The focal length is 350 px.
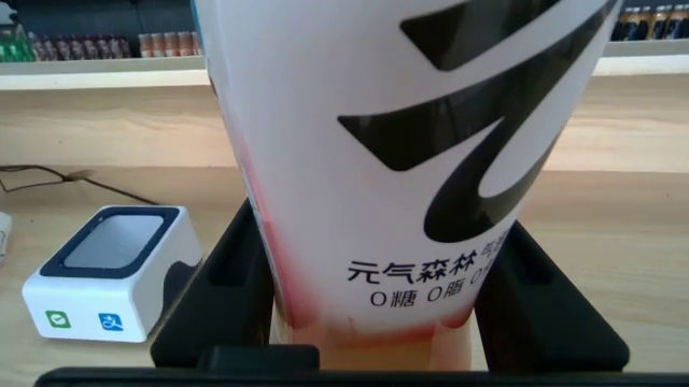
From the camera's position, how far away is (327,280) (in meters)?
0.071

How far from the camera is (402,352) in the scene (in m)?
0.087

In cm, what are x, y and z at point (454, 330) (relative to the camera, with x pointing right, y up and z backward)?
(2.8, -3.5, -9.0)

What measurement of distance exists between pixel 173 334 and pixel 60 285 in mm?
284

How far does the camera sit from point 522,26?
4.3 centimetres

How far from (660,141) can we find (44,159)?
1.009 m

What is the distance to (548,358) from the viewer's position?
6.3 cm

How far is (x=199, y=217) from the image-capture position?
18.34 inches

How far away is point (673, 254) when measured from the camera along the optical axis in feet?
1.229

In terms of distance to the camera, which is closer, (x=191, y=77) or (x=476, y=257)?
(x=476, y=257)

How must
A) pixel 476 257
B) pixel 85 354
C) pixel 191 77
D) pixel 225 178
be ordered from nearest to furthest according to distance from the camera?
pixel 476 257
pixel 85 354
pixel 191 77
pixel 225 178

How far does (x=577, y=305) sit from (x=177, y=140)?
622 millimetres

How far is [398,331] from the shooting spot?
0.269 ft

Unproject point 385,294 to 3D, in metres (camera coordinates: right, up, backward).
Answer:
(0.009, -0.021, -0.073)

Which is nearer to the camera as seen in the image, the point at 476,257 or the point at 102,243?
the point at 476,257

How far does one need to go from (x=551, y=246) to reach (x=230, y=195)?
1.362 ft

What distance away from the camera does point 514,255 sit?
0.291 ft

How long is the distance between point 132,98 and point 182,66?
0.146 m

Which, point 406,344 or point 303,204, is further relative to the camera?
point 406,344

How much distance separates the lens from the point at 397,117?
49 millimetres

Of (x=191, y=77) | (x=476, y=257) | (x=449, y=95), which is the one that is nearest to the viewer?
(x=449, y=95)

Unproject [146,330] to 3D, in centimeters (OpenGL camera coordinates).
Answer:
(-15.8, -11.1, -28.2)

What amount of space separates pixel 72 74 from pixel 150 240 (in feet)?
1.112
